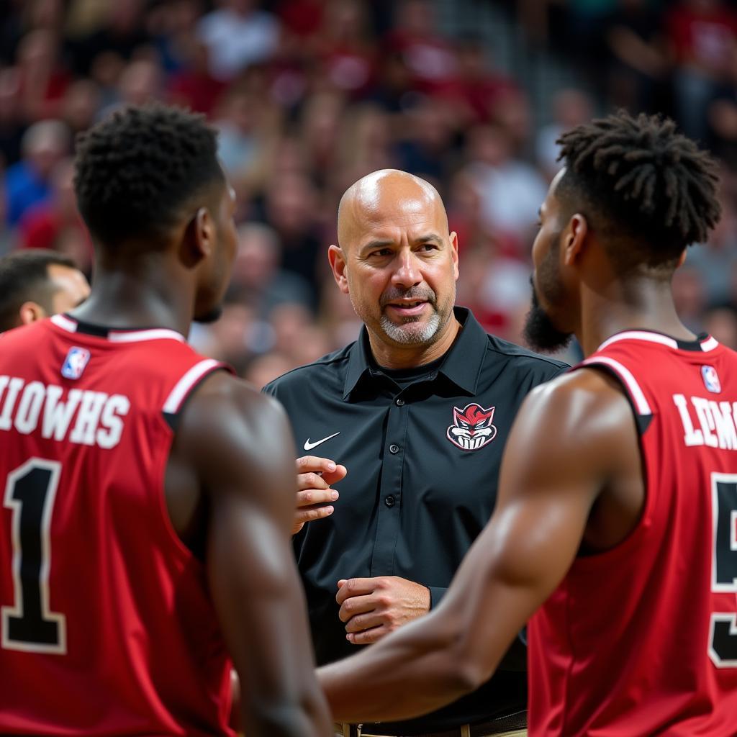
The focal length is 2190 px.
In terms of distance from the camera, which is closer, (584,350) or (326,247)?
(584,350)

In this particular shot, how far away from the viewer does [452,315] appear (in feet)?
23.7

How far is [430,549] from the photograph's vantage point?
6.35 metres

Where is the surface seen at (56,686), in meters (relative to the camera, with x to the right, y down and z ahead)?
(-0.59, 0.60, 4.13)

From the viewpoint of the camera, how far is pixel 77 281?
7.40 m

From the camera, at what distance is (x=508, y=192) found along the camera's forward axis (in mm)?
18956

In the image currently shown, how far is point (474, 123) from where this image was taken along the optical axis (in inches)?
776

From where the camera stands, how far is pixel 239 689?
14.3ft

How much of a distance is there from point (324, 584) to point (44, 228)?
9426mm

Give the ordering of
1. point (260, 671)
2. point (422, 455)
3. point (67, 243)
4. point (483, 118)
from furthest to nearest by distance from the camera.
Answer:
point (483, 118) → point (67, 243) → point (422, 455) → point (260, 671)

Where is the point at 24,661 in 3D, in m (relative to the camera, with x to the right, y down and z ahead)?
(-0.66, 0.56, 4.19)

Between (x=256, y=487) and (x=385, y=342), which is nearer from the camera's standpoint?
(x=256, y=487)

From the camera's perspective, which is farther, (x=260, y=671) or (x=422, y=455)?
(x=422, y=455)

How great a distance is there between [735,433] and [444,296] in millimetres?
2553

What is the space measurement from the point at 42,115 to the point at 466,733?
13.0 meters

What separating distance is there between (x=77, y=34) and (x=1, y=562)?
53.3ft

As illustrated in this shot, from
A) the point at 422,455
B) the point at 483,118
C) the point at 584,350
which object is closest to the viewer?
the point at 584,350

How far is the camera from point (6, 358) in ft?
14.6

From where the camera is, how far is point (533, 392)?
4563 mm

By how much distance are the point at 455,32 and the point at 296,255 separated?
5577 mm

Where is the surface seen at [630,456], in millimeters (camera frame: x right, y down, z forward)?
(523, 176, 4369)

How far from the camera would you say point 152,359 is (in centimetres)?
427

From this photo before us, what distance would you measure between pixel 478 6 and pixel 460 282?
646 centimetres
